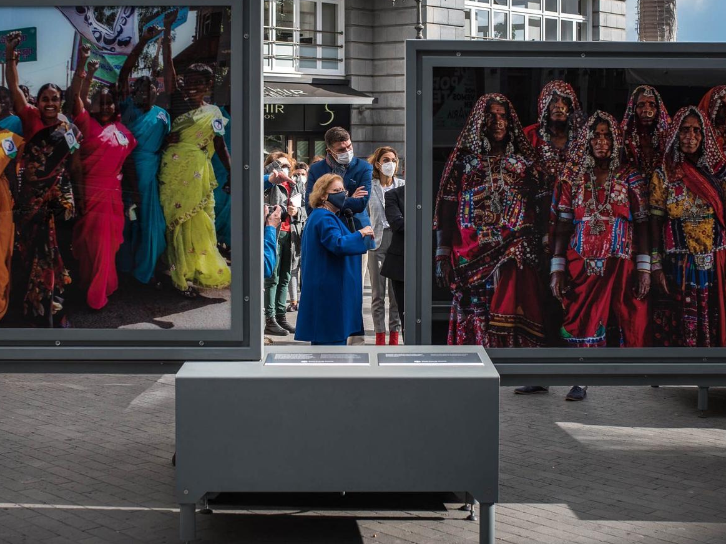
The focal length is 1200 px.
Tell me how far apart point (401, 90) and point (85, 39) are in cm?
2424

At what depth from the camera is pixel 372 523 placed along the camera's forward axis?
21.7 ft

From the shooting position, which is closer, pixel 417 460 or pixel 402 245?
pixel 417 460

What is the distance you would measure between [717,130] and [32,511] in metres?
4.49

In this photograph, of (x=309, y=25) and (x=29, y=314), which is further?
(x=309, y=25)

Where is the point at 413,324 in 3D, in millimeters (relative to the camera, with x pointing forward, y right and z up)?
(7113, 299, -308)

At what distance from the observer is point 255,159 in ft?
21.3

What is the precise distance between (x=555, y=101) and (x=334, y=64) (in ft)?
81.2

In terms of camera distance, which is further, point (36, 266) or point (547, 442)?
point (547, 442)

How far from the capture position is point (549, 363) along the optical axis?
23.2ft

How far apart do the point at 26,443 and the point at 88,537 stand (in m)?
2.33

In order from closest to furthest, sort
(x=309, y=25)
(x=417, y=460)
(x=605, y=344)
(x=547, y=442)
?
1. (x=417, y=460)
2. (x=605, y=344)
3. (x=547, y=442)
4. (x=309, y=25)

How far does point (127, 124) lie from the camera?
21.3 feet

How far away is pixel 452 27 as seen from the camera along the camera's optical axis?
30.9 meters

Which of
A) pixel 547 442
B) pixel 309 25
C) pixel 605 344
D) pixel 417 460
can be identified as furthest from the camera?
pixel 309 25

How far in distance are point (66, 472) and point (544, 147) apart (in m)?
3.59

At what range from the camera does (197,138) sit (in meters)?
6.51

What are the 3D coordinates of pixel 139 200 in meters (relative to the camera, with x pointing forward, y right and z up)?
(6.55, -1.23, 0.39)

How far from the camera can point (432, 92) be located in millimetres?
6921

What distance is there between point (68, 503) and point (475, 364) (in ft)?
8.21

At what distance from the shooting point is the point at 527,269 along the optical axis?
278 inches

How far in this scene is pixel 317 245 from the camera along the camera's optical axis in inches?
332

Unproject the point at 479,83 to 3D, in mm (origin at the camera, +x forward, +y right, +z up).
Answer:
(6920, 674, 1088)
